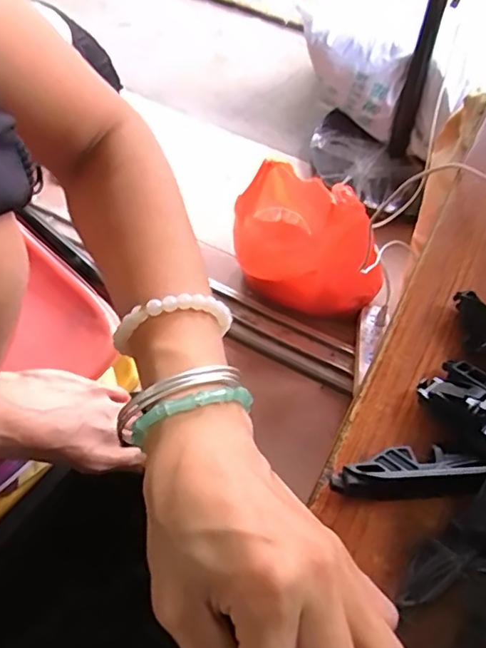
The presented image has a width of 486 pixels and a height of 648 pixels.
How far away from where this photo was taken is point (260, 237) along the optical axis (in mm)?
895

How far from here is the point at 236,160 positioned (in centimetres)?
127.2

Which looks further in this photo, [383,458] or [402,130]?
[402,130]

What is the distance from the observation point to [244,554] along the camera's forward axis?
19.3 cm

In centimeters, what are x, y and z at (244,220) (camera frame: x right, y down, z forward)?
(0.3, -16.5, 88.4)

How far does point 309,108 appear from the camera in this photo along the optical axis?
125.7cm

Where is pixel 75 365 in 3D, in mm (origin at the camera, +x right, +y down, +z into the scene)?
(-156, 37, 536)

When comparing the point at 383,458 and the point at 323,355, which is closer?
the point at 383,458

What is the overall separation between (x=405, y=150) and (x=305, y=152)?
0.212 m

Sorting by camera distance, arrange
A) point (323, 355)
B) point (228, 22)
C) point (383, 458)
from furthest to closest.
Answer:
point (228, 22) > point (323, 355) > point (383, 458)

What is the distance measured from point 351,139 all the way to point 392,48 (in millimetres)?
205

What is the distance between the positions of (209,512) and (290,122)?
1.177 meters

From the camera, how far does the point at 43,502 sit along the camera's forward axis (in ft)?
2.383

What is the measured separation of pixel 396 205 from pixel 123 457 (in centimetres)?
82.4

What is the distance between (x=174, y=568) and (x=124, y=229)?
162 millimetres

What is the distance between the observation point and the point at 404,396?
0.286 metres

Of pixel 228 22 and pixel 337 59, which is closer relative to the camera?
pixel 337 59

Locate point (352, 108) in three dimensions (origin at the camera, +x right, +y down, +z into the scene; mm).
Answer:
(225, -446, 1118)

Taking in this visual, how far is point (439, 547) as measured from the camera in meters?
0.237

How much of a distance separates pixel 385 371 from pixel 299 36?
136.2cm

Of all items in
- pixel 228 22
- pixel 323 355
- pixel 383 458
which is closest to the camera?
pixel 383 458

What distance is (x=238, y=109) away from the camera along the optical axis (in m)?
1.328

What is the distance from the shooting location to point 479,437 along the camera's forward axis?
0.831 feet
